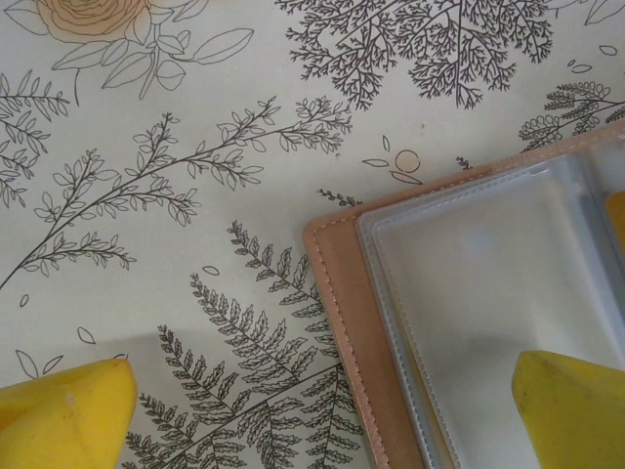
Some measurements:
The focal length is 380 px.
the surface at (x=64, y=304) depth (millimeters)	115
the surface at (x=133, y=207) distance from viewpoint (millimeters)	116
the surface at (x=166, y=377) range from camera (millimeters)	113
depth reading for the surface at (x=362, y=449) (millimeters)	111
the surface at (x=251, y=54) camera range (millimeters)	119
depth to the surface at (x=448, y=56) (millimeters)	118
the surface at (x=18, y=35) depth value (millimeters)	120
